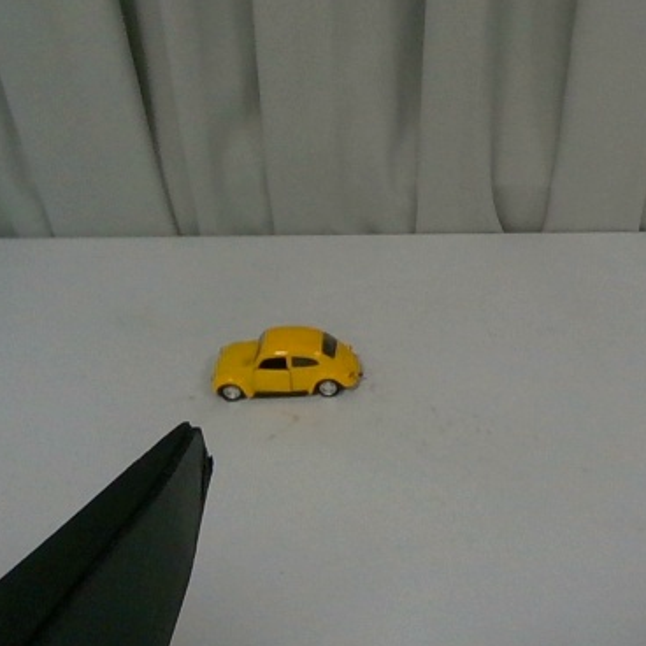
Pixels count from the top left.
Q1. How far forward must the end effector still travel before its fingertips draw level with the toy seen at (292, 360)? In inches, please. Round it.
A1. The fingertips would draw level with the toy seen at (292, 360) after a forward move of 11 in.

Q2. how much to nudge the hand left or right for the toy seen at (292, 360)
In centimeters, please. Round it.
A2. For the fingers to line up with the toy seen at (292, 360), the hand should shift 8 cm to the left.

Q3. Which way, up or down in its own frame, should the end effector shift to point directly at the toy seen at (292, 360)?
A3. In the gripper frame, pointing straight at the toy seen at (292, 360) requires the gripper to move down.

